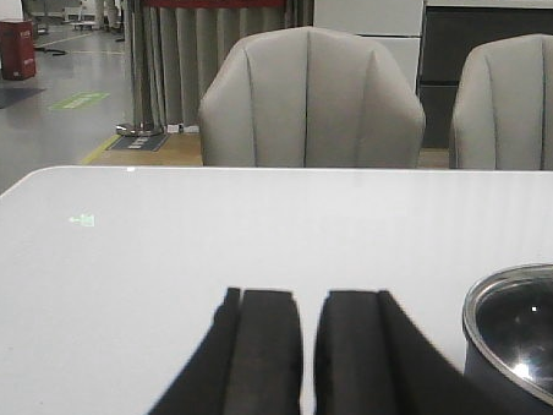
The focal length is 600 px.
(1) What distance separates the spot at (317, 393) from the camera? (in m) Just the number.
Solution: 0.091
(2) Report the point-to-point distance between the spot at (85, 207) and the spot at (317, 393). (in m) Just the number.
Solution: 0.681
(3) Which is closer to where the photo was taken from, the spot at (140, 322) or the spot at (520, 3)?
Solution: spot at (140, 322)
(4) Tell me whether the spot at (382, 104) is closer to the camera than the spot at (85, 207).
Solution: nope
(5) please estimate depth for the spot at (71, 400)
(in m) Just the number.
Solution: 0.409
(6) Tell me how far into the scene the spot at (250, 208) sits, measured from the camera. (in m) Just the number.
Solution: 0.739
